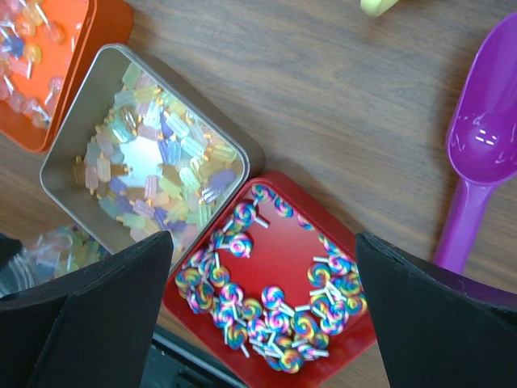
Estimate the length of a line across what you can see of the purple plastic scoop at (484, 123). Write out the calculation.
Real size: about 17.0 cm
Edges: (472, 246), (494, 29)
Apparent size = sqrt((494 - 472)^2 + (246 - 29)^2) = 218 px
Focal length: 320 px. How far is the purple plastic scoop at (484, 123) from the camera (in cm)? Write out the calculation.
Distance from the camera = focal length * real size / apparent size = 320 * 17.0 / 218 = 25.0 cm
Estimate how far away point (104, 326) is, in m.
0.089
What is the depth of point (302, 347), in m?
0.347
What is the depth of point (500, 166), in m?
0.249
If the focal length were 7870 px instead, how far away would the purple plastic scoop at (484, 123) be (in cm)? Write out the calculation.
Distance from the camera = focal length * real size / apparent size = 7870 * 17.0 / 218 = 613.7 cm
